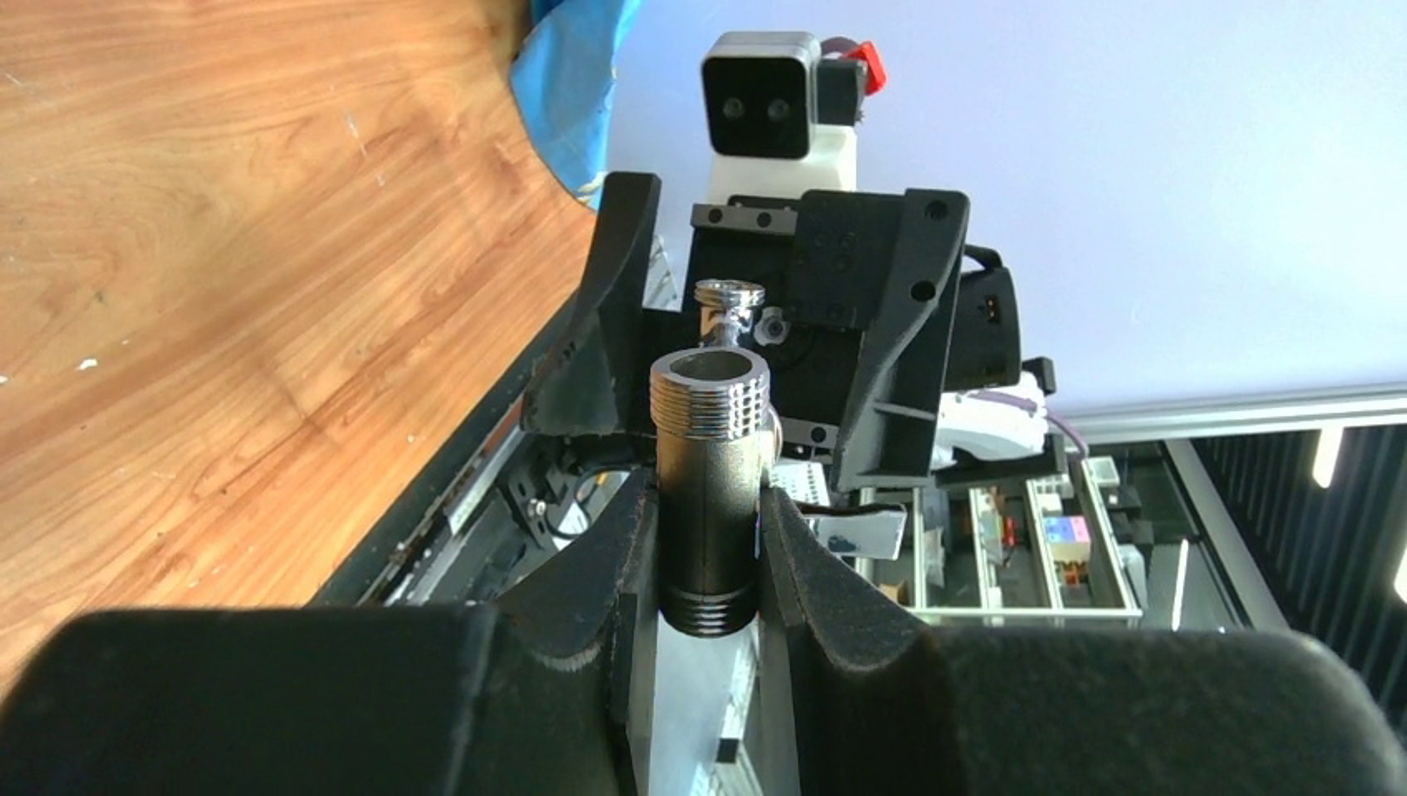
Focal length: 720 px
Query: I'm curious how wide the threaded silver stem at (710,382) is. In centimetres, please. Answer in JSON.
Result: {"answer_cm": 1.9}
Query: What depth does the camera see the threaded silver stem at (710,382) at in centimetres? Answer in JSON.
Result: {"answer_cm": 11.5}
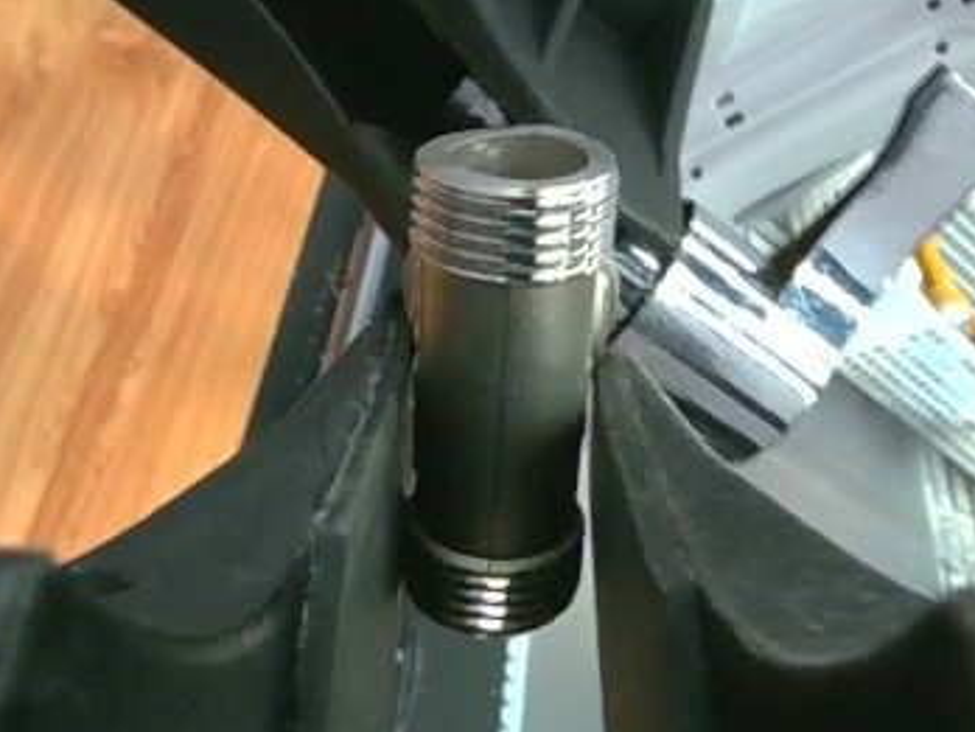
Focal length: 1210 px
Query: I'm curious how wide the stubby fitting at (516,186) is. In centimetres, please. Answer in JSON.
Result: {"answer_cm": 1.8}
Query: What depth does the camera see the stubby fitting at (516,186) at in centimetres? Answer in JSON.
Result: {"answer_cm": 12.1}
